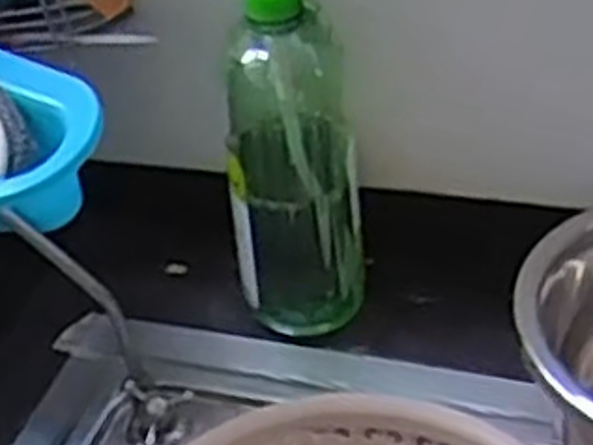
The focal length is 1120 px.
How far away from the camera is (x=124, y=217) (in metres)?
0.904

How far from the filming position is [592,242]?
736 mm

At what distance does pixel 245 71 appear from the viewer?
0.731m

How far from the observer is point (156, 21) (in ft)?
2.649

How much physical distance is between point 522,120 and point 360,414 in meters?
0.331

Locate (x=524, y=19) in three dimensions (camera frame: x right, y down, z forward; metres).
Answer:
(0.169, -0.150, 0.843)

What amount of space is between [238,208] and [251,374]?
0.121 m

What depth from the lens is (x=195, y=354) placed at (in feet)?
2.709

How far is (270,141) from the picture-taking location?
765 millimetres

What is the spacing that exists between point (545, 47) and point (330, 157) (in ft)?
0.681

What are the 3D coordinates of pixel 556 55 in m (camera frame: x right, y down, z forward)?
(0.198, -0.128, 0.869)

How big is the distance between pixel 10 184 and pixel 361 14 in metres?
0.353

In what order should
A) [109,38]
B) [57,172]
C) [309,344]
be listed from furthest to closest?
[309,344] > [109,38] > [57,172]

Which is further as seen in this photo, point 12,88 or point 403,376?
point 403,376

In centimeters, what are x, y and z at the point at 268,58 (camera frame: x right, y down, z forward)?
(-1.8, -10.6, 72.6)

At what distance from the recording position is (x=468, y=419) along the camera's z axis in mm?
722

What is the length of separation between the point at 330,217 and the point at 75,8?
23.0 centimetres

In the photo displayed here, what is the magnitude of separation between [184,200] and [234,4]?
0.182 meters

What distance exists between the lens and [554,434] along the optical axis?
74.0 cm

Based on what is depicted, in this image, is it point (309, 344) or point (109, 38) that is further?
point (309, 344)

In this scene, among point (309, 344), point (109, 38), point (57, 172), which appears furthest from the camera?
point (309, 344)

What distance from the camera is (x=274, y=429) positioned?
0.729 m

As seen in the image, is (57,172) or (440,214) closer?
(57,172)
